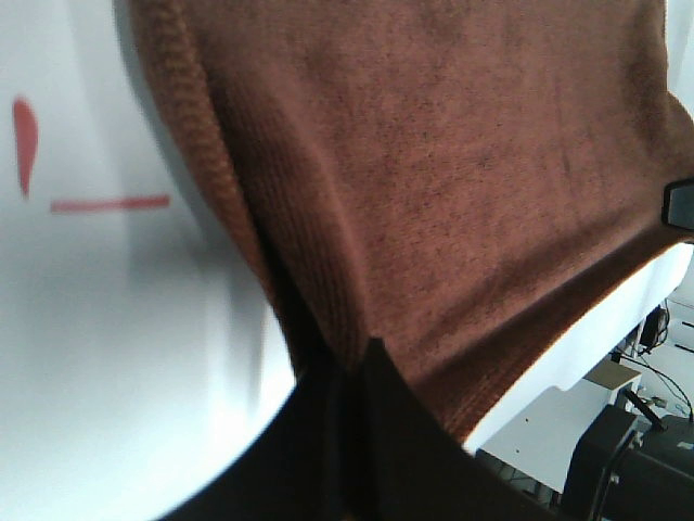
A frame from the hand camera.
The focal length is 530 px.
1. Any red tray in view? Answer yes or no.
no
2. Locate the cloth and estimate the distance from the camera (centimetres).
(434, 195), 18.7 centimetres
